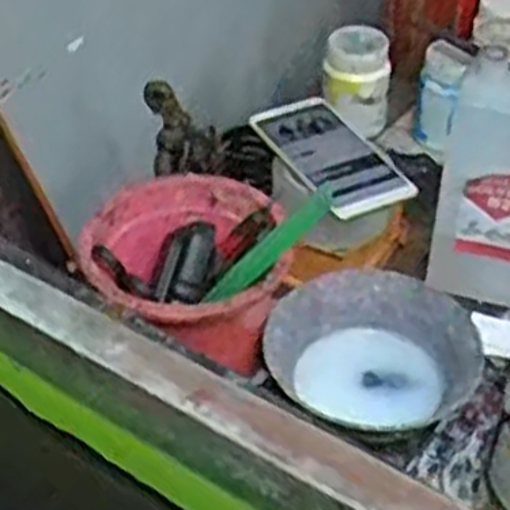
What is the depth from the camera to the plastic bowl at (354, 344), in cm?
75.4
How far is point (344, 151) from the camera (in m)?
0.84
